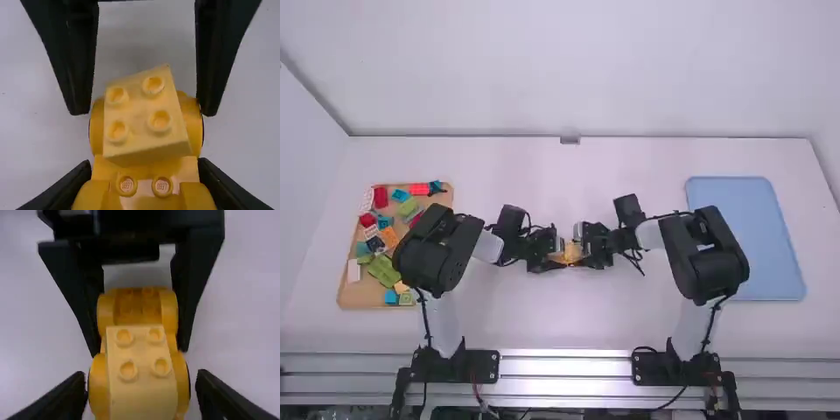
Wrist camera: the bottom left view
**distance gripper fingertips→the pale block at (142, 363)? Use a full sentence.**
The pale block at (142, 363) lies roughly 1.6 centimeters from the fingertips.

